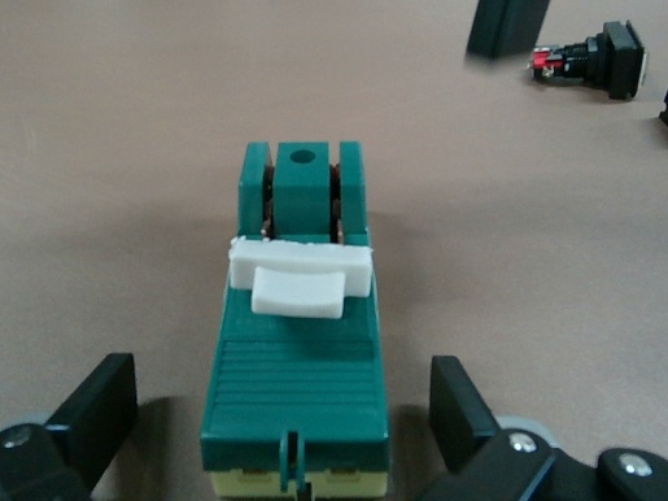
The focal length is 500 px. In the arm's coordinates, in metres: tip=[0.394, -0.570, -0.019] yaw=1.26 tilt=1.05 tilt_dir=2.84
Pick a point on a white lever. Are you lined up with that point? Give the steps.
White lever: pixel (298, 291)
Spot straight below the gripper: (282, 385)
Gap right in the image ≈ 0.007 m
Gap up in the image ≈ -0.010 m (as if seen from straight overhead; perspective puts the point's pixel above the landing spot)
Image right, in the arm's axes = (cos(yaw), sin(yaw)) = (cos(1.26), sin(1.26)) = (0.306, 0.952)
Image up, in the arm's axes = (-sin(yaw), cos(yaw)) = (-0.952, 0.306)
Move = gap right × image right + gap up × image up = 0.007 × (0.306, 0.952) + (-0.010) × (-0.952, 0.306) = (0.012, 0.004) m
Goal = tip + move = (0.394, -0.570) + (0.012, 0.004) = (0.406, -0.566) m
Distance to move = √(0.012² + 0.004²) = 0.013 m
Lined up (within 0.02 m)? 0.013 < 0.02, so yes
